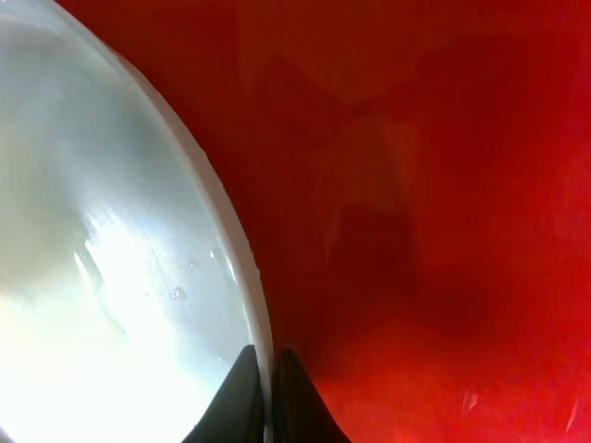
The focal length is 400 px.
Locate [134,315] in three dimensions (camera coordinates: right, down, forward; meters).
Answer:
(-0.048, 0.028, 0.115)

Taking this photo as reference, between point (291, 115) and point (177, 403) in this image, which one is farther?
point (177, 403)

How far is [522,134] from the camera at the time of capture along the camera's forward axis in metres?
0.074

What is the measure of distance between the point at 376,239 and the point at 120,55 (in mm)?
78

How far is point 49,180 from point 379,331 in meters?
0.101

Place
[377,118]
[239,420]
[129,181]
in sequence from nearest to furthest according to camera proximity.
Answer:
[239,420] < [377,118] < [129,181]

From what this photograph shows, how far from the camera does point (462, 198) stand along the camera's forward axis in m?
0.081

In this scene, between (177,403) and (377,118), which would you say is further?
(177,403)

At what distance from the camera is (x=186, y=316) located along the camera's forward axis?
109mm

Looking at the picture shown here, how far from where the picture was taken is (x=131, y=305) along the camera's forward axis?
11.5 cm

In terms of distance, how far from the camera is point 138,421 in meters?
0.125

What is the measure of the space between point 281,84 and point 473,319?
2.53 inches

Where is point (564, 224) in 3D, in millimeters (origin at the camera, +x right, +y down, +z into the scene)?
(49, 1, 76)

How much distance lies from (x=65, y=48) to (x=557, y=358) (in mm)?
134

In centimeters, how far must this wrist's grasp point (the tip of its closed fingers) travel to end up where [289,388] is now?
2.4

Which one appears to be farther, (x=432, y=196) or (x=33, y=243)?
(x=33, y=243)

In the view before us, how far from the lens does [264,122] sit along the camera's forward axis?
9.0cm

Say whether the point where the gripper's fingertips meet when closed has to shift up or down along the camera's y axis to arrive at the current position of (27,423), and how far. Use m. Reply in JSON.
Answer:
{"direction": "down", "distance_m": 0.040}

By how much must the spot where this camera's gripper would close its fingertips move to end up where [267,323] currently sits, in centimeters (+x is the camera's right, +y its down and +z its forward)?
(0.0, -0.9, 0.7)

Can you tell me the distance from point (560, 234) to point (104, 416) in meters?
0.139

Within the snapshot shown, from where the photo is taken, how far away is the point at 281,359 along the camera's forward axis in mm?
84

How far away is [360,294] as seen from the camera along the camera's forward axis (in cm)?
9.3

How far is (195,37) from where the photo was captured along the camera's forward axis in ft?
0.297

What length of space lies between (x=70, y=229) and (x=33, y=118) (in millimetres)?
33

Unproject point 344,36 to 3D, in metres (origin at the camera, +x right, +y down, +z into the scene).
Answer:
(0.010, -0.037, 0.080)

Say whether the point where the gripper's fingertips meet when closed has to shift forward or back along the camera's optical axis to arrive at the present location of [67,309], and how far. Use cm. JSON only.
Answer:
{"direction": "forward", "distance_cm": 2.9}

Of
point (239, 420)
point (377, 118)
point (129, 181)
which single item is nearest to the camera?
point (239, 420)
